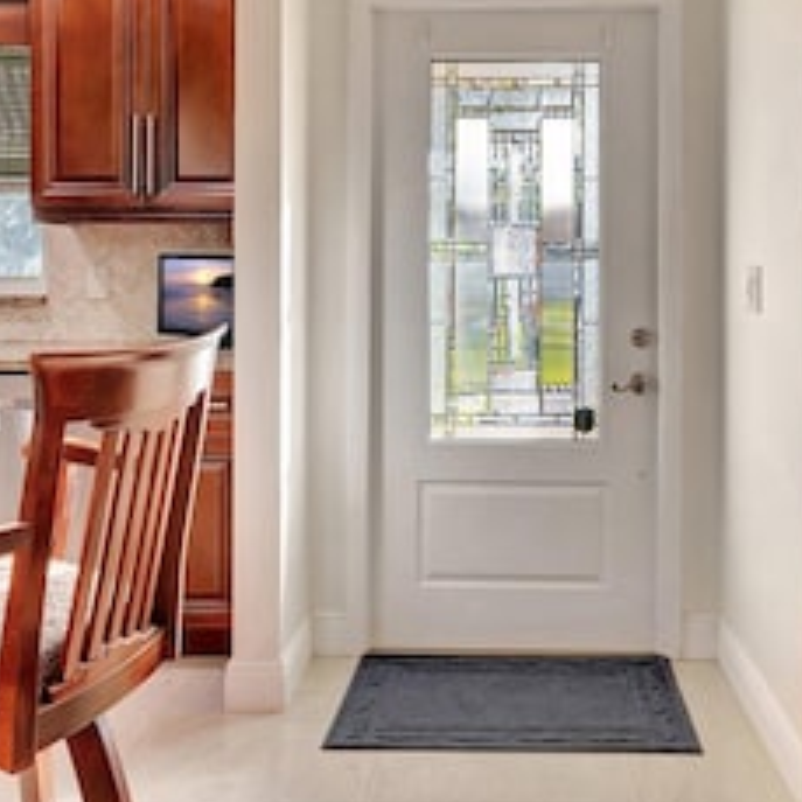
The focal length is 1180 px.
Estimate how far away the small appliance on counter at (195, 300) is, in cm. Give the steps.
Endpoints: (221, 253), (221, 348)
Actual size ≈ 31.5 cm
Apparent size = 348 - 253 = 95 px
Depth = focal length × actual size / apparent size = 1180 × 31.5 / 95 = 391.3 cm
